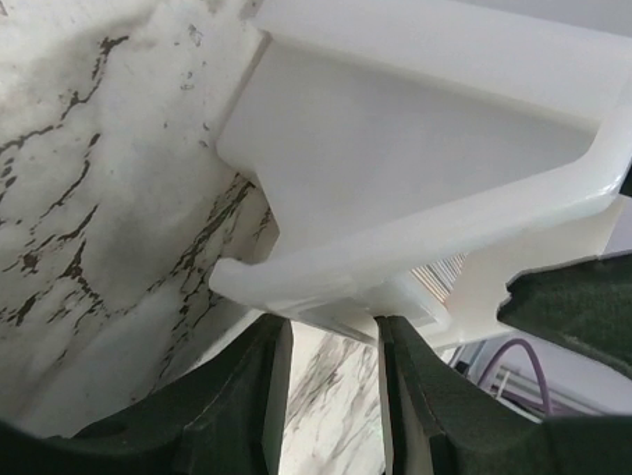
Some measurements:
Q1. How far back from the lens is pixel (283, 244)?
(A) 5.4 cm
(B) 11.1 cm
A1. B

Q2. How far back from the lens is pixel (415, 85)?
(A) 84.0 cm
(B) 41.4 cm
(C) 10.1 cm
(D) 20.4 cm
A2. C

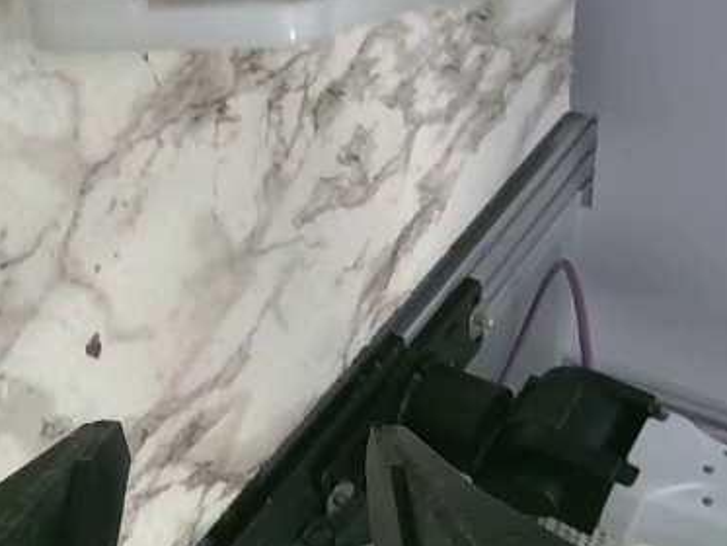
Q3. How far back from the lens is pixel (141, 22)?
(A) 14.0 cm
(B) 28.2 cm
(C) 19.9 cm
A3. C

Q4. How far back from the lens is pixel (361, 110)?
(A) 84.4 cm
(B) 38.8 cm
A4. B

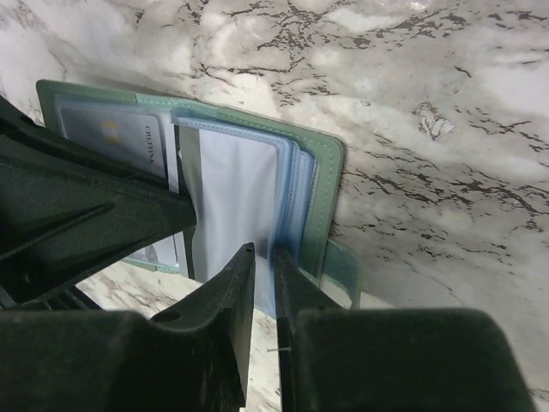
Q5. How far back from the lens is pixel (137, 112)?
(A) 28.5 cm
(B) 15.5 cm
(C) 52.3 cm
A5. B

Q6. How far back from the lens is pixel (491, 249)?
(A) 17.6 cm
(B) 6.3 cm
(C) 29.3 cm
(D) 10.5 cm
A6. D

